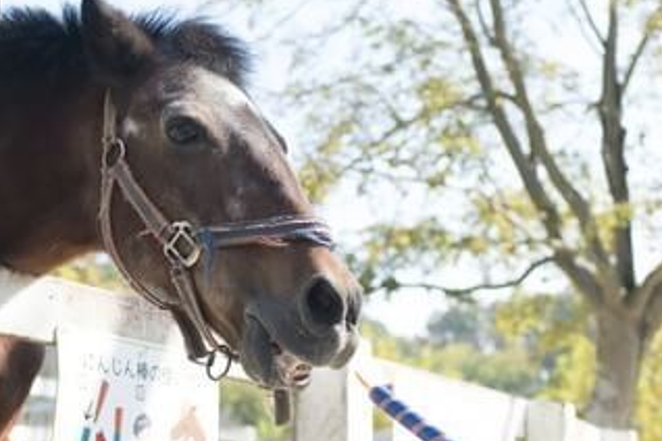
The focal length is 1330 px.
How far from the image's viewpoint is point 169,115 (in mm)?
2710

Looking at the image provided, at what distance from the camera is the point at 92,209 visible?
9.31ft

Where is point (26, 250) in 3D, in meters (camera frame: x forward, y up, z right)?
(2.86, -0.06, -0.65)

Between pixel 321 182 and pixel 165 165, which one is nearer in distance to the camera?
pixel 165 165

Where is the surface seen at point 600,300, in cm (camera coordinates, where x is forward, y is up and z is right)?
(1179, -71, 239)

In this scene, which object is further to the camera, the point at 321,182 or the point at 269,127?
the point at 321,182

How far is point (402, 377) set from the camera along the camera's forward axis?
3.81 metres

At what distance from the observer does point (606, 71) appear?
1253 cm

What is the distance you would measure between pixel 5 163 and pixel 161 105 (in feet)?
1.33

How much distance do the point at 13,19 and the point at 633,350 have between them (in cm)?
939

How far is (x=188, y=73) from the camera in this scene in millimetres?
2858

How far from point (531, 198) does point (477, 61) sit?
1344 mm

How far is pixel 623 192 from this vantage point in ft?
40.3

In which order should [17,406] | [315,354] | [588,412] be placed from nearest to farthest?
[315,354] → [17,406] → [588,412]

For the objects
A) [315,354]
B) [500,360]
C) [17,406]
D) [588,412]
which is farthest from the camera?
[500,360]

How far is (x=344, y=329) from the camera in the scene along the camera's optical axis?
2.47m

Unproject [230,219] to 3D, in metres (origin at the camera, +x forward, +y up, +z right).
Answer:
(2.62, 0.00, -0.20)

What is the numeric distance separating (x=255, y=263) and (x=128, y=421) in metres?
0.43

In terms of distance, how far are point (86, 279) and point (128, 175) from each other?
1259 cm

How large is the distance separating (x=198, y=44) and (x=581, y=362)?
59.1ft

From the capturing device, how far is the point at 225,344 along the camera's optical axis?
2666 millimetres

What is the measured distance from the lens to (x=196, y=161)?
269 cm

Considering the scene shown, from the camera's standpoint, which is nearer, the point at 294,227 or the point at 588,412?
the point at 294,227
